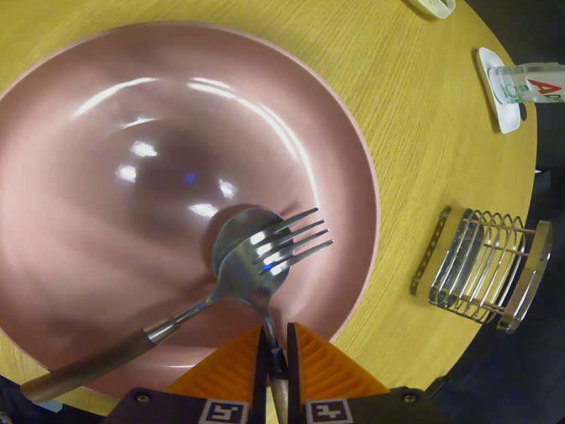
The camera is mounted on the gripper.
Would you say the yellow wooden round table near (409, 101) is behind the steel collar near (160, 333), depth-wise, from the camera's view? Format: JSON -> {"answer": true}
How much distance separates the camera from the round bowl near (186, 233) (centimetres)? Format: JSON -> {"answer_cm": 12.7}
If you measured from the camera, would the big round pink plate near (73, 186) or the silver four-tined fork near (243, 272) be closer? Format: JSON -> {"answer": "big round pink plate"}
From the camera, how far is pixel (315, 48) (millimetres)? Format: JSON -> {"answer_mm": 148}
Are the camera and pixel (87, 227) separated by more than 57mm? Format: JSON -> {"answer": true}
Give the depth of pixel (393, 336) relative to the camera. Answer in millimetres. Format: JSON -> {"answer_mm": 217}
